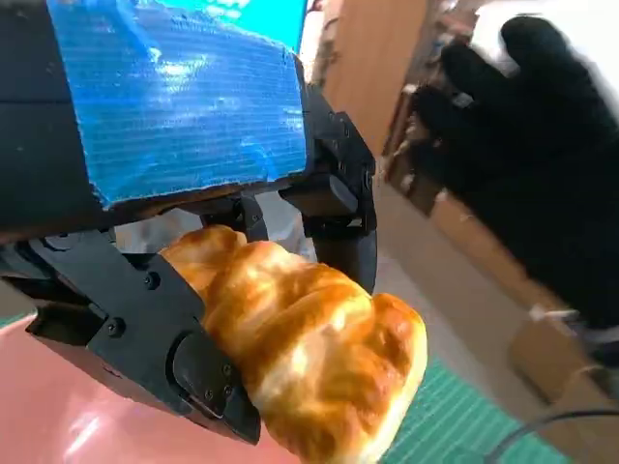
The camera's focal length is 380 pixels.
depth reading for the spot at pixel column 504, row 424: 0.33m
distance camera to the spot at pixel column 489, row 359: 1.61m
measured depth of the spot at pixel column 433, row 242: 2.63m
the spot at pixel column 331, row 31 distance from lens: 4.17m
